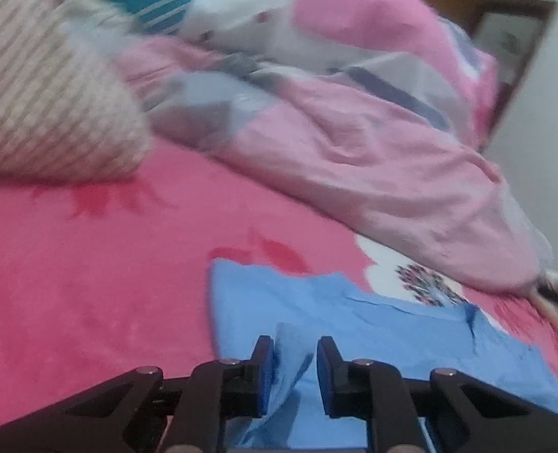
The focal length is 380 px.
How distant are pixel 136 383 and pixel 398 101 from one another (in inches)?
25.98

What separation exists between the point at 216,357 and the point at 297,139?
368 mm

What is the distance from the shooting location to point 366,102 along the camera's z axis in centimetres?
58.7

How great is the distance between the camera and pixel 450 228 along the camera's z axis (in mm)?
536

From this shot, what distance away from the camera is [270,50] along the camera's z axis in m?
0.588

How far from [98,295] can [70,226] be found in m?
0.073

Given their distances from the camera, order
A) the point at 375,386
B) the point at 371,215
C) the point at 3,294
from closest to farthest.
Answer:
1. the point at 375,386
2. the point at 3,294
3. the point at 371,215

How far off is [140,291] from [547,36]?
2651 mm

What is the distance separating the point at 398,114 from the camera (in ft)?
1.969

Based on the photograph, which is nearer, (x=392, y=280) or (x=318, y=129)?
(x=392, y=280)

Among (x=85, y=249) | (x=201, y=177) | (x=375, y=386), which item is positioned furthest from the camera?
(x=201, y=177)

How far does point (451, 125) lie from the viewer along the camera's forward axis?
694 millimetres

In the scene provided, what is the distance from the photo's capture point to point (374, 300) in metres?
0.343

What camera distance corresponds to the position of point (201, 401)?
78 mm

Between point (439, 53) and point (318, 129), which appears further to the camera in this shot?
point (439, 53)

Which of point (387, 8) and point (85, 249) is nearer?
point (85, 249)

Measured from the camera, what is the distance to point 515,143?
72.56 inches

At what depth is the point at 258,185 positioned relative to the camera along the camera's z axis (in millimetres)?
467

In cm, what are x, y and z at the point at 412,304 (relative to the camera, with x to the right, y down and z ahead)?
(14.0, 8.0, 37.4)

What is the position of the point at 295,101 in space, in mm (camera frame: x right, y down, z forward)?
(24, -194, 562)

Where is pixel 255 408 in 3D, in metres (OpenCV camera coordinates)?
(-0.007, 0.048, 0.093)

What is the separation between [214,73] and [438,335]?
464 mm

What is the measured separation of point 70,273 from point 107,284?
2.3cm
